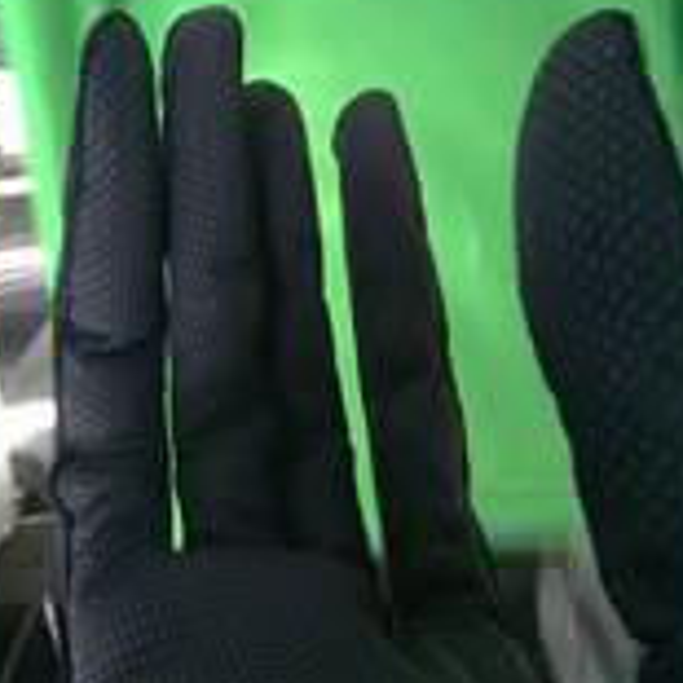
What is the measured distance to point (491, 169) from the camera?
124.4 cm

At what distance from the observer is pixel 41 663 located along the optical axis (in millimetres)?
2438

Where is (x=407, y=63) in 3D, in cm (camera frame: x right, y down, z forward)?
(15.1, -36.2, 115.0)

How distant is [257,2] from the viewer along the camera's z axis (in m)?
1.115

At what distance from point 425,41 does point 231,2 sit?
0.451m

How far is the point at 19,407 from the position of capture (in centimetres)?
319.6

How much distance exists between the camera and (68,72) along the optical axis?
42.90 inches

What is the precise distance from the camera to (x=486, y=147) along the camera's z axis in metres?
1.228

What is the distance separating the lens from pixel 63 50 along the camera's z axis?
107.7 centimetres

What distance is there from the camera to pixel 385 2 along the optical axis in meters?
1.116

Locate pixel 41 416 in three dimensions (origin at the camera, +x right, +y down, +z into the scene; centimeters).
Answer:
(-205.2, 29.4, 323.3)

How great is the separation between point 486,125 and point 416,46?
20.9 cm

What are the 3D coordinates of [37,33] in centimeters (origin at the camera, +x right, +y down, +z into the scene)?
(-69.3, -39.5, 104.4)

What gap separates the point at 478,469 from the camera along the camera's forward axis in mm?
1455
